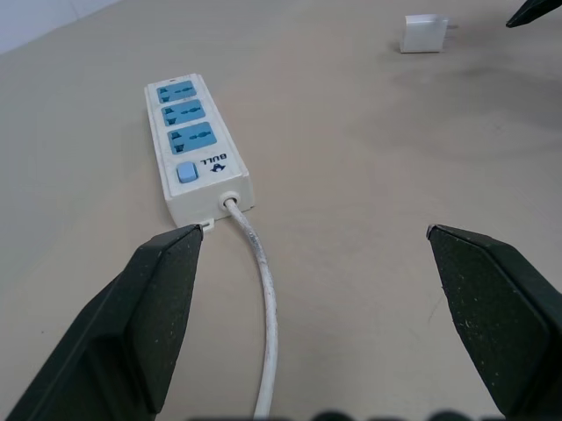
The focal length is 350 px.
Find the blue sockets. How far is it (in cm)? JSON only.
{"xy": [184, 112], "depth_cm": 27.7}
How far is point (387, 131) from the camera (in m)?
0.295
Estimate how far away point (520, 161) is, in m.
0.257
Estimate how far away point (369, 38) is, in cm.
43.0
